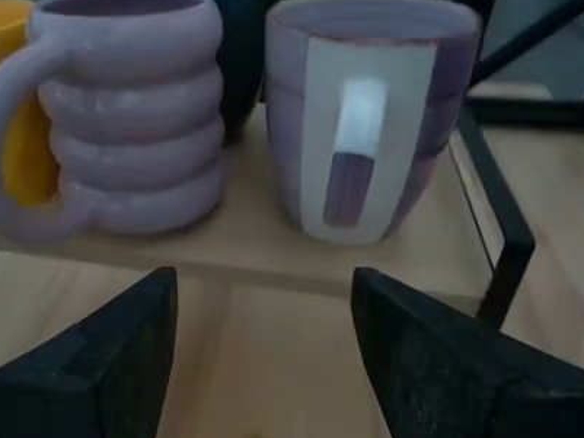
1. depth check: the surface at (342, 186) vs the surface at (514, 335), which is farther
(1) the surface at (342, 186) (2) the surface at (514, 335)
2
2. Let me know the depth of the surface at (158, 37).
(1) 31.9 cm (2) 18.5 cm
2
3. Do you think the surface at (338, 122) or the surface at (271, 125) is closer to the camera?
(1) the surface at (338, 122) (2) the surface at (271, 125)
1
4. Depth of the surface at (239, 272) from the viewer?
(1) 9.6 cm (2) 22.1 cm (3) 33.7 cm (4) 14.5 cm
2
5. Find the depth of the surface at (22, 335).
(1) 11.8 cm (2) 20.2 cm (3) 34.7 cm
3
